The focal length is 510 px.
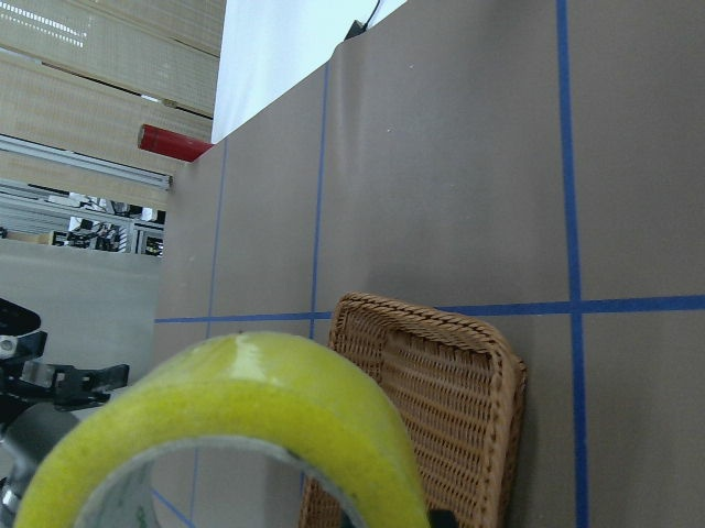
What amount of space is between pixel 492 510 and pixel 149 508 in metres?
0.293

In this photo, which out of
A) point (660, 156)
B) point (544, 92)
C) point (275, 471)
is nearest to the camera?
point (660, 156)

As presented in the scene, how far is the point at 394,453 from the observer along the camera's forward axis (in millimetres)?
108

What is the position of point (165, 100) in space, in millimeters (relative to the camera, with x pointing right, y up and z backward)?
(-673, 583, -1829)

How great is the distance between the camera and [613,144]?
0.405 m

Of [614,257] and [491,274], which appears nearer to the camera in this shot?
[614,257]

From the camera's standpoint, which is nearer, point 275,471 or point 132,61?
point 275,471

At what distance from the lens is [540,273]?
441 mm

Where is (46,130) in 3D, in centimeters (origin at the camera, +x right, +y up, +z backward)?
(-98.5, 42.6, -163.2)

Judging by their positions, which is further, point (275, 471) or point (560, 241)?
point (275, 471)

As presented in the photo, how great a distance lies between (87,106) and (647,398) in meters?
1.805

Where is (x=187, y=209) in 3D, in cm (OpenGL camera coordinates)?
(-41.3, 13.2, -127.3)

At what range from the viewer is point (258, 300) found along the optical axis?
2.882 ft

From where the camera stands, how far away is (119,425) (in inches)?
4.23

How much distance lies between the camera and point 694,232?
34.9 cm

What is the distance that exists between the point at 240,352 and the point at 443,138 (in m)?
0.479

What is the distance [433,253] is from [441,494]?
0.240 metres

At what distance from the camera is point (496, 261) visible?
0.481 meters

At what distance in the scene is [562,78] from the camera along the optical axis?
17.79 inches

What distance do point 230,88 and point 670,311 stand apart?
131.8 cm

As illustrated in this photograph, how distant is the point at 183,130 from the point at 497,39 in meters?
1.543

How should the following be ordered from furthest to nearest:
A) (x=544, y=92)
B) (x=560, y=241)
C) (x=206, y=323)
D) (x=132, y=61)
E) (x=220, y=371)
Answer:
(x=132, y=61) > (x=206, y=323) > (x=544, y=92) > (x=560, y=241) > (x=220, y=371)

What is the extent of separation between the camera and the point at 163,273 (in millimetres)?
1363
